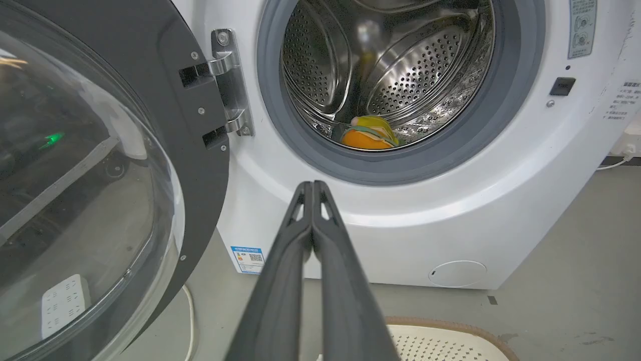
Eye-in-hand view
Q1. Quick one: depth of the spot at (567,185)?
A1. It's 338 millimeters away.

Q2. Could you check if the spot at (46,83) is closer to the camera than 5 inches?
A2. Nope.

